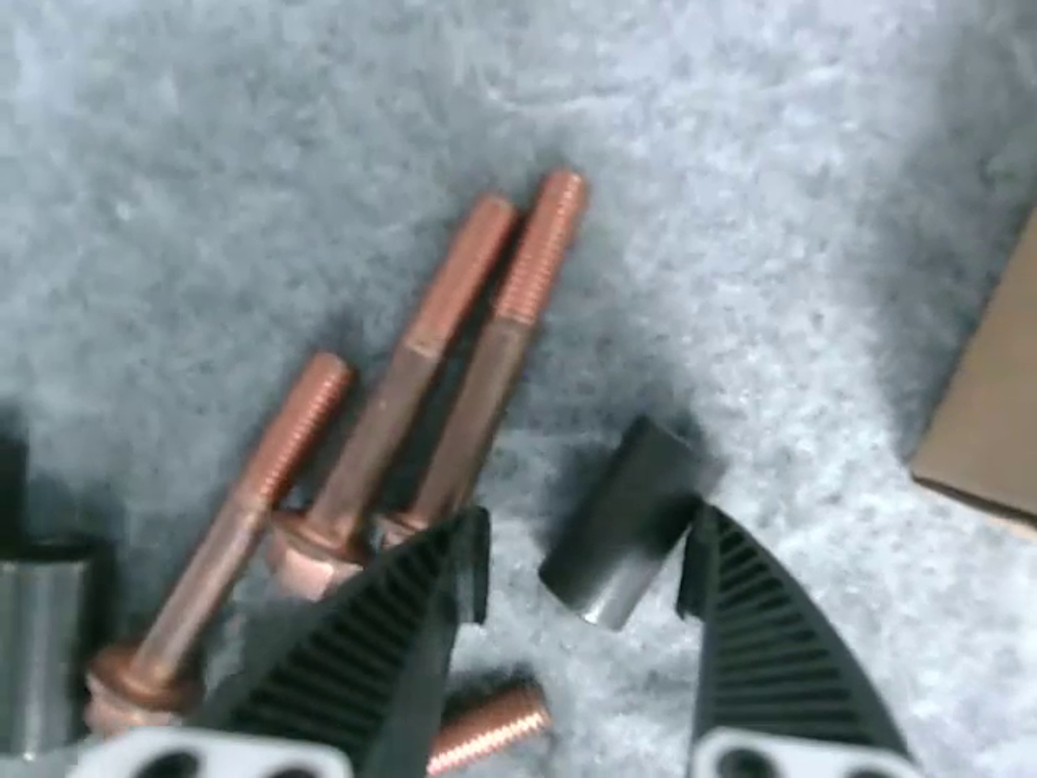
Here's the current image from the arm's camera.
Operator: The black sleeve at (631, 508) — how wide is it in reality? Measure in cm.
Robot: 1.7cm
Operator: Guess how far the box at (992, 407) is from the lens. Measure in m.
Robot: 0.124m
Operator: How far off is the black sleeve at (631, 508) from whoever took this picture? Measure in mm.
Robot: 125mm
